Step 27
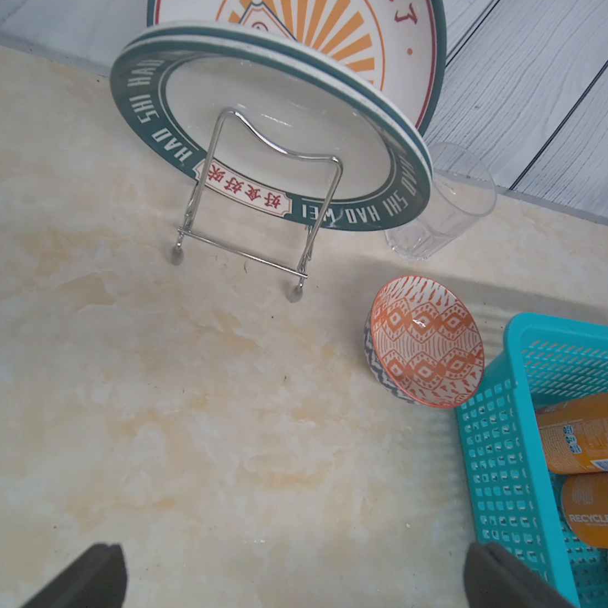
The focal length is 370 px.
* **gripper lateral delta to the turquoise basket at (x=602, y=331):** 27.8 centimetres to the right
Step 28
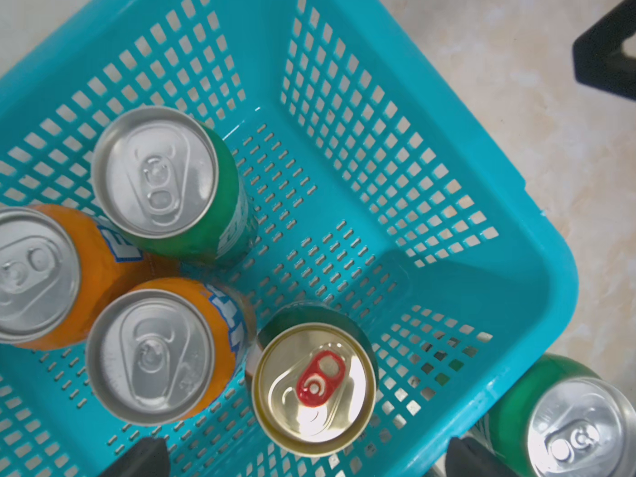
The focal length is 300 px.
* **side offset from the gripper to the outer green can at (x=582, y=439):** 13.0 centimetres to the right
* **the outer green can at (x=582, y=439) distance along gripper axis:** 2.9 centimetres
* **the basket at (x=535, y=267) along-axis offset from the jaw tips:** 7.2 centimetres
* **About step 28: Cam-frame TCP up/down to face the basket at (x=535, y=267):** up
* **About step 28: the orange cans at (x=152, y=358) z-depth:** 12.7 centimetres
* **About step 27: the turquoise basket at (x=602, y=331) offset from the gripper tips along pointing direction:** 23.0 centimetres
